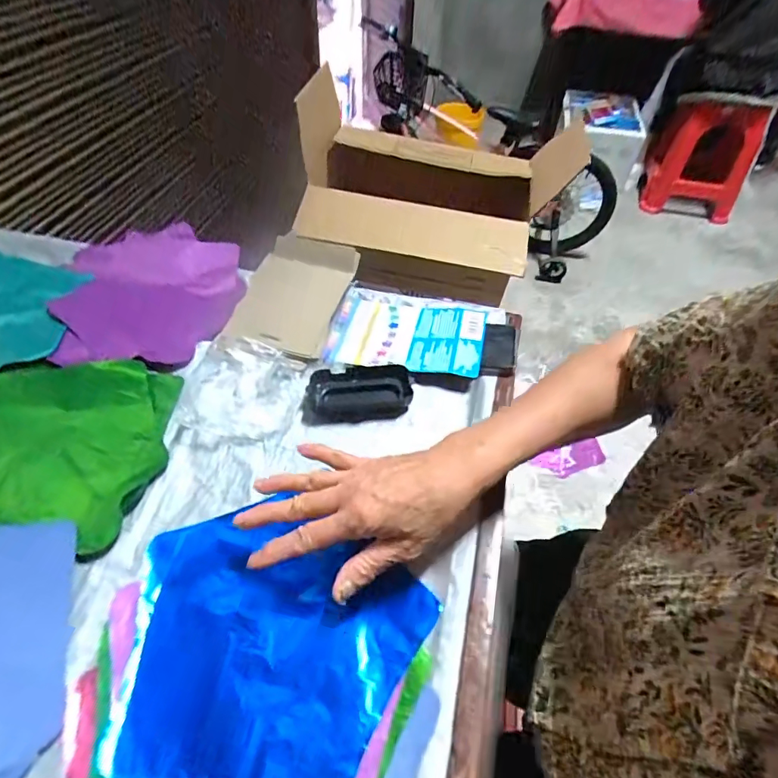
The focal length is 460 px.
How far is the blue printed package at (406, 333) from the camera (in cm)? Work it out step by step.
Opposite edges: (325, 344), (514, 366)
Physical size: about 23.0 cm
Size in the image = sqrt((514 - 325)^2 + (366 - 344)^2) = 190 px
Depth = focal length * physical size / size in the image = 460 * 23.0 / 190 = 55.7 cm
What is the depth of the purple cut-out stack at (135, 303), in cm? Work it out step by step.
Opposite edges: (49, 303), (238, 303)
Physical size: about 24.7 cm
Size in the image = 238 - 49 = 189 px
Depth = focal length * physical size / size in the image = 460 * 24.7 / 189 = 60.1 cm
